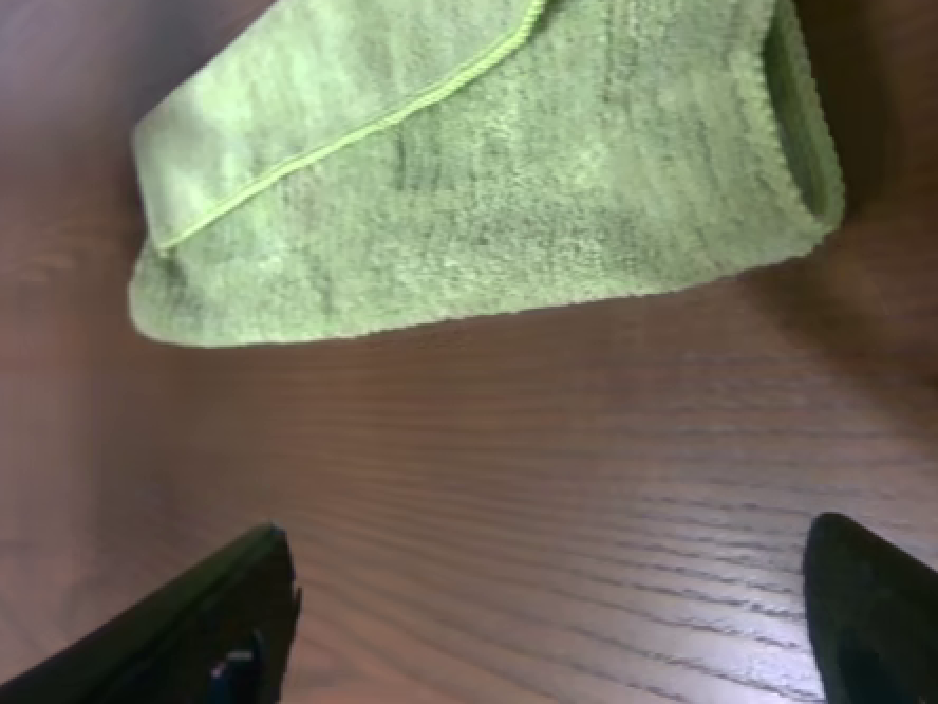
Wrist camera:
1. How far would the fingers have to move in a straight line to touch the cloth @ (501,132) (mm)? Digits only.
115
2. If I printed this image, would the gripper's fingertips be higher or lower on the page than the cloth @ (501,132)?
lower
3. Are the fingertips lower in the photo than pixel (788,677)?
no
